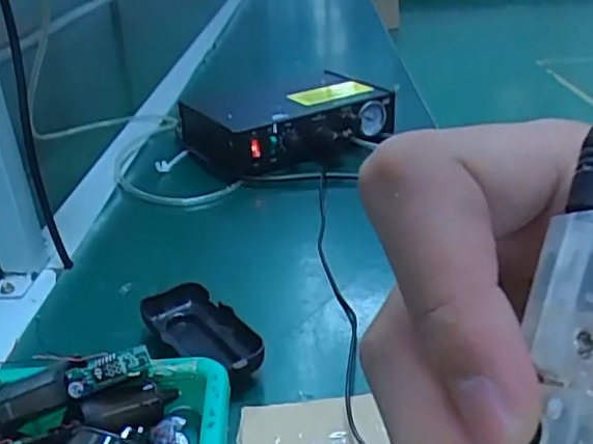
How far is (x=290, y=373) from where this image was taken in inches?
17.08

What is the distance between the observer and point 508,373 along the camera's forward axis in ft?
0.292

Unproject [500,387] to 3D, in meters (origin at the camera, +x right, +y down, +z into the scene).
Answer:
(0.029, 0.024, 0.089)

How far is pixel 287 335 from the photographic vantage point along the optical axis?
47.2cm

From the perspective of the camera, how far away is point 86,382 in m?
0.311

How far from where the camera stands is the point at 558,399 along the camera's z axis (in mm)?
91

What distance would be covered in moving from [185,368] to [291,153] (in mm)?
432

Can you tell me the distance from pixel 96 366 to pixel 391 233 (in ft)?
0.821

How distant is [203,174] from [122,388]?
1.477ft

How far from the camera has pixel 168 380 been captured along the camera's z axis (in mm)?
350

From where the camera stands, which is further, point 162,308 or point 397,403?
point 162,308

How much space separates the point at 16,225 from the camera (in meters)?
0.546

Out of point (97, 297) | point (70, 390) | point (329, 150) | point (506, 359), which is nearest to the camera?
point (506, 359)

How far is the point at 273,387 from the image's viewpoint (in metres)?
0.423

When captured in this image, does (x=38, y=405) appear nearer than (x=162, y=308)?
Yes

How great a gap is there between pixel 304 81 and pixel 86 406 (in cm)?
119.5

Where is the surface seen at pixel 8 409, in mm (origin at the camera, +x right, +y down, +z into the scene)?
(-145, 94, 312)

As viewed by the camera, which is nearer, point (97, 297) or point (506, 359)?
point (506, 359)

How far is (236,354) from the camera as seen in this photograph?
1.462ft

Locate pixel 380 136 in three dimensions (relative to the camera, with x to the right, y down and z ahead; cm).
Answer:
(11.0, -11.2, 80.8)

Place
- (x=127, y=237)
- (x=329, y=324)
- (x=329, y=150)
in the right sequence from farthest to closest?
(x=329, y=150), (x=127, y=237), (x=329, y=324)

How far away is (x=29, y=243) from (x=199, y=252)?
17.7 centimetres

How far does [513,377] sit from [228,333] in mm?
381
